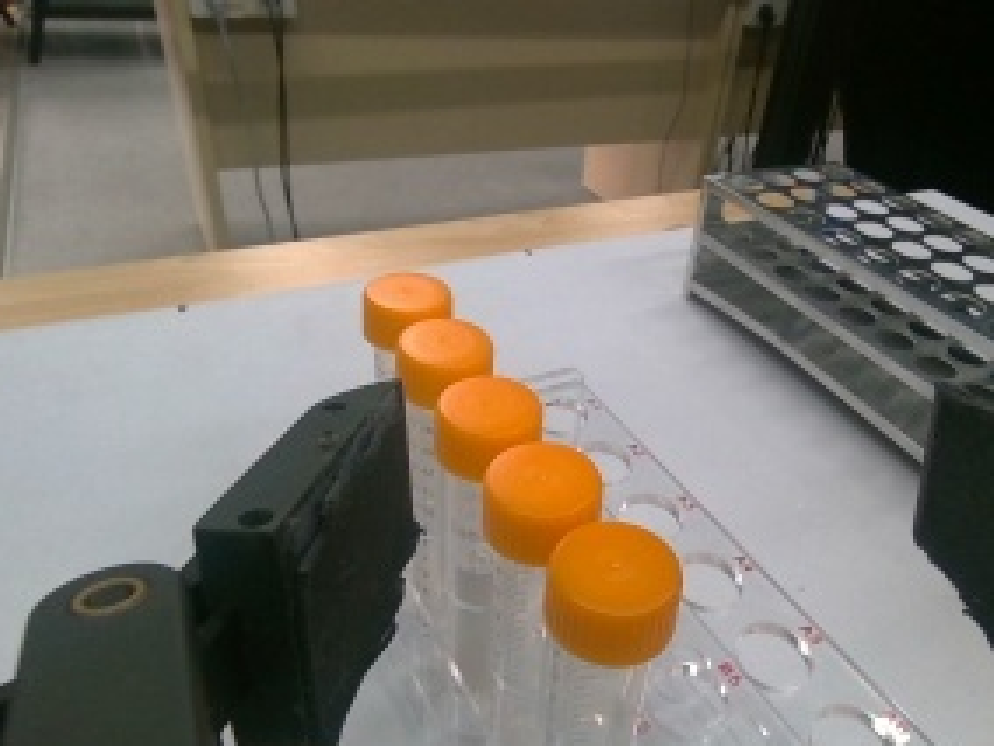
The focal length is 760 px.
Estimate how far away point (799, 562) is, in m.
0.289
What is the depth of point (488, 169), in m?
2.498
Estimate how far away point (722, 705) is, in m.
0.158
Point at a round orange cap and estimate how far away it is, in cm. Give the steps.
Location: (404, 299)
Endpoints: (365, 311), (449, 311)
Span in the image = 449 − 365 = 84 px
Physical span ≈ 1.9 cm
Distance = focal length × physical span ÷ span in the image = 760 × 1.9 ÷ 84 = 17.2 cm
